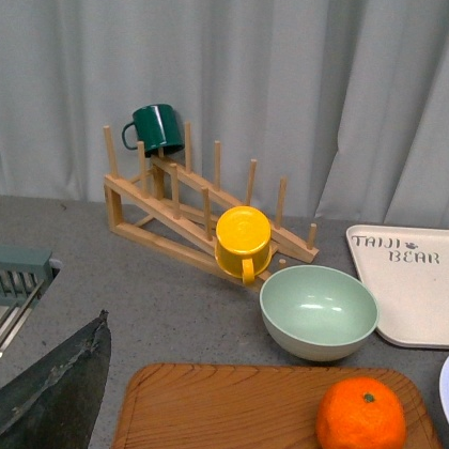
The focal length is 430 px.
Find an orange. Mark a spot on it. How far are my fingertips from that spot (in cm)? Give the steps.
Where the fingertips would meet: pixel (288, 332), depth ~ 10.2 cm
Orange: pixel (360, 430), depth ~ 34.1 cm
Ahead = object depth - fingertip depth = 34.1 - 10.2 = 23.9 cm
Right of the fingertips ~ 8.2 cm
Down from the fingertips ~ 12.2 cm
Distance = sqrt(ahead**2 + right**2 + down**2) = sqrt(23.9**2 + 8.2**2 + 12.2**2) = 28.1 cm
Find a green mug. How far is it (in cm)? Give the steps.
Position in the image: (154, 121)
Edge pixels: (148, 106), (154, 152)
Span in the image = sqrt((154 - 148)**2 + (152 - 106)**2) = 46 px
Actual span ~ 7.2 cm
Depth = focal length * actual span / span in the image = 430 * 7.2 / 46 = 67.3 cm
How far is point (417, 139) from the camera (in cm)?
68.0
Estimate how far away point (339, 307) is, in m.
0.542
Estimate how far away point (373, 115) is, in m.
0.664
